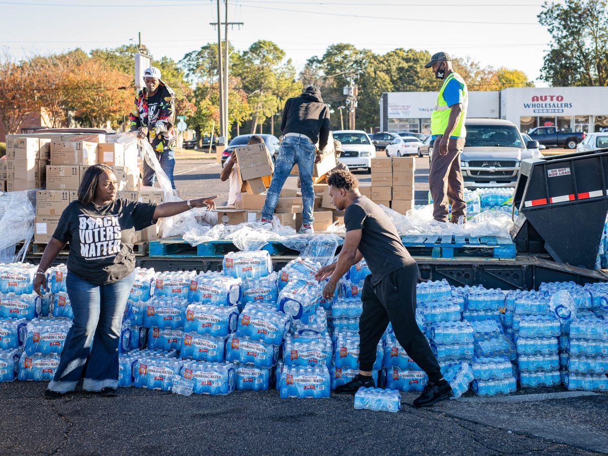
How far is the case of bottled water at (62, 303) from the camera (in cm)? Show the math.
Opposite edges: (62, 291), (62, 317)
Physical size: about 24.1 cm
Size in pixels = 317 - 291 = 26 px
Focal length: about 660 px
Depth = focal length * physical size / size in pixels = 660 * 24.1 / 26 = 611.8 cm
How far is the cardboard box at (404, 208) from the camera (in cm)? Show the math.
Opposite edges: (390, 205), (414, 206)
Physical size: about 31.2 cm
Size in pixels = sqrt((414 - 390)^2 + (206 - 205)^2) = 24 px
Depth = focal length * physical size / size in pixels = 660 * 31.2 / 24 = 858.0 cm
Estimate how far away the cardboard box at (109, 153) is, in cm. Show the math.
Opposite edges: (97, 154), (124, 154)
Physical size: about 32.4 cm
Size in pixels = 124 - 97 = 27 px
Depth = focal length * physical size / size in pixels = 660 * 32.4 / 27 = 792.0 cm
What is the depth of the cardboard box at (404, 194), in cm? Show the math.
Opposite edges: (392, 192), (414, 193)
Physical size: about 29.8 cm
Size in pixels = sqrt((414 - 392)^2 + (193 - 192)^2) = 22 px
Depth = focal length * physical size / size in pixels = 660 * 29.8 / 22 = 894.0 cm
